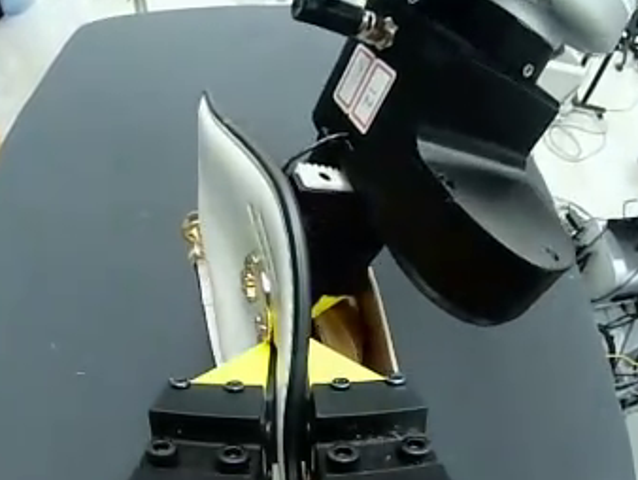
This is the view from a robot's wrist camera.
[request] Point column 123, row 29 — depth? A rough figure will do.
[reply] 56 cm.
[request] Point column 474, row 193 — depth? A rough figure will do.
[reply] 11 cm.
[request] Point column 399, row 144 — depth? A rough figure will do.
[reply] 12 cm.
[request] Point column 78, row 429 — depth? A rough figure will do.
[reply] 25 cm.
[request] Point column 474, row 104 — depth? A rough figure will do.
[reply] 12 cm.
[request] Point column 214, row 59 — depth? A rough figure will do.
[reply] 51 cm.
